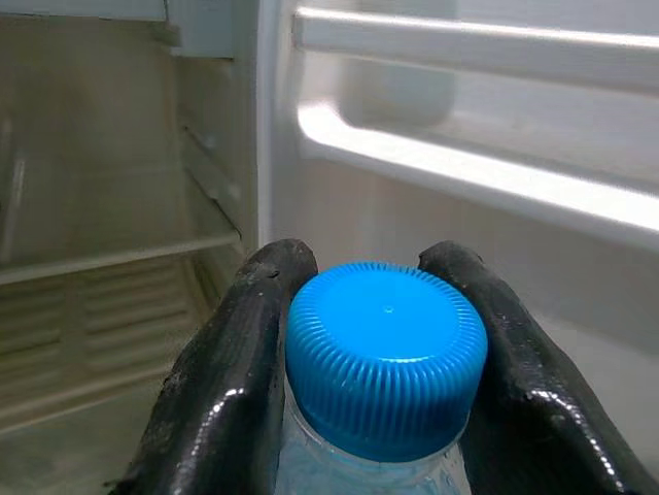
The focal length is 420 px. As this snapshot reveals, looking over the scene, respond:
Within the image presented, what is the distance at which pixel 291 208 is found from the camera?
207mm

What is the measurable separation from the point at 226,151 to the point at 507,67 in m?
0.350

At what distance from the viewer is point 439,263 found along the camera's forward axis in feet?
0.289

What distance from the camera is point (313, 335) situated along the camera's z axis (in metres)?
0.065

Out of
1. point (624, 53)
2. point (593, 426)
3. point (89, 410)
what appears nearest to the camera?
point (593, 426)

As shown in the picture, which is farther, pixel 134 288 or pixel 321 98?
pixel 134 288

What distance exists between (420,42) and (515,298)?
107 mm

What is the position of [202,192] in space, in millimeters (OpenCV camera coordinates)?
(-174, -70, 574)

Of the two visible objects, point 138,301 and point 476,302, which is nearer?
point 476,302

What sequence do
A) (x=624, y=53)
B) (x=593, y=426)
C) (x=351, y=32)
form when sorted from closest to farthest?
1. (x=593, y=426)
2. (x=624, y=53)
3. (x=351, y=32)

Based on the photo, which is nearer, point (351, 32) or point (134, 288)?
point (351, 32)

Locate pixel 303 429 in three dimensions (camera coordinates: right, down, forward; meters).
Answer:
(-0.004, 0.030, 0.067)

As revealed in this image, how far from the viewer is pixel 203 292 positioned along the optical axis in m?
0.632

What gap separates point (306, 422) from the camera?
2.60 inches

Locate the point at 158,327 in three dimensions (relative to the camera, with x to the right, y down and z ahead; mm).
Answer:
(-231, 114, 562)

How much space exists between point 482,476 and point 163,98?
633 mm

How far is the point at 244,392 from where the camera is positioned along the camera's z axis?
5.6cm

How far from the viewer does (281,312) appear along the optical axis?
70 millimetres

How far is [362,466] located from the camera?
6.4cm

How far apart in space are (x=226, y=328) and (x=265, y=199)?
141 millimetres

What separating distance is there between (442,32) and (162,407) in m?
0.136

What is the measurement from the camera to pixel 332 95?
0.182 metres
